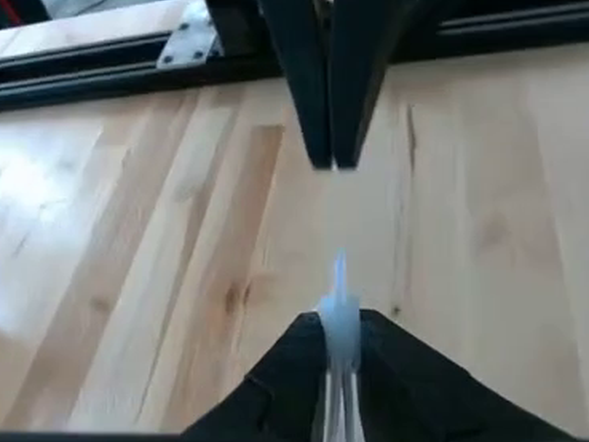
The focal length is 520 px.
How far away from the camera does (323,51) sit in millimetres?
103

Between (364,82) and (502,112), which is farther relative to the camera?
(502,112)

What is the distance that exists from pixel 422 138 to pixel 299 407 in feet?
1.075

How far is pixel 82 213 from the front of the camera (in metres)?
0.403

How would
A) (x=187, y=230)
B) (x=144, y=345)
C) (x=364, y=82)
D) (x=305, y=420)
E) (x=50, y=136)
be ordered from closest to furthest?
1. (x=305, y=420)
2. (x=364, y=82)
3. (x=144, y=345)
4. (x=187, y=230)
5. (x=50, y=136)

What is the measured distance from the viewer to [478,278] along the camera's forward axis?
28.6 centimetres

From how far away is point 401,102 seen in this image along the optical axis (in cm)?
39.9

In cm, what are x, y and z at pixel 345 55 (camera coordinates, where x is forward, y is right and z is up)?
(10.0, 1.0, 3.2)

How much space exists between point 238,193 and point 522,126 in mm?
200

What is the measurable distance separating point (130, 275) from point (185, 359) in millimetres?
84

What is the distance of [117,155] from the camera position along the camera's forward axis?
1.450 ft

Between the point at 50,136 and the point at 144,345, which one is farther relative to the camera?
the point at 50,136

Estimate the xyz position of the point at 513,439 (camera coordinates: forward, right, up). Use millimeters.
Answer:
(56, 24, -24)

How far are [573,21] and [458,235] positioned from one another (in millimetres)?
205

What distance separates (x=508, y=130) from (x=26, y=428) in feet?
1.167

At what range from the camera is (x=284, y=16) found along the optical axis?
10.3cm

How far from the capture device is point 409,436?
68 mm

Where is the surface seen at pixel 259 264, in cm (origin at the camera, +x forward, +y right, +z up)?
(32.8, -2.2, -2.8)

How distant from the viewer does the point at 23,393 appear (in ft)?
1.000

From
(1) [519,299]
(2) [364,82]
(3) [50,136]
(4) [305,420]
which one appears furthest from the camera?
(3) [50,136]

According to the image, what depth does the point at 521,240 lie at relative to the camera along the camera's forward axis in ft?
0.968

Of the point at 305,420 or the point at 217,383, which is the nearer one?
the point at 305,420

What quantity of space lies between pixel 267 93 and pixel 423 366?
0.396m
